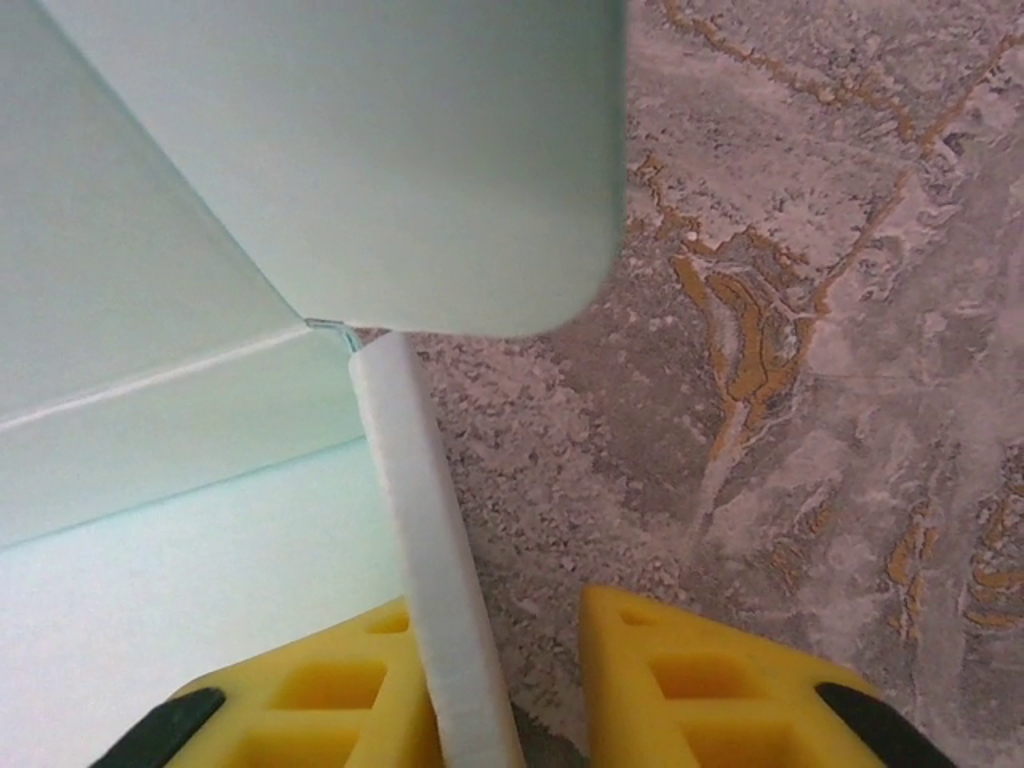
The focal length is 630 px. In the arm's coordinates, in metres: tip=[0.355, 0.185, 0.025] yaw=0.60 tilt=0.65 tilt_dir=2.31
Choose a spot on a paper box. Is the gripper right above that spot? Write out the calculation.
Paper box: pixel (242, 192)
Spot straight below the gripper: (526, 612)
Error right in the image ≈ -0.016 m
Error up in the image ≈ 0.041 m
Image right, in the arm's axes = (cos(yaw), sin(yaw)) = (cos(0.60), sin(0.60)) = (0.825, 0.565)
Image up, in the arm's axes = (-sin(yaw), cos(yaw)) = (-0.565, 0.825)
Move = error right * image right + error up * image up = -0.016 * (0.825, 0.565) + 0.041 * (-0.565, 0.825) = (-0.036, 0.025) m
New position = tip + move = (0.355, 0.185) + (-0.036, 0.025) = (0.319, 0.210) m
Length of the move = sqrt((-0.036)^2 + 0.025^2) = 0.044 m
Lined up (within 0.02 m)? 0.044 >= 0.02, so no
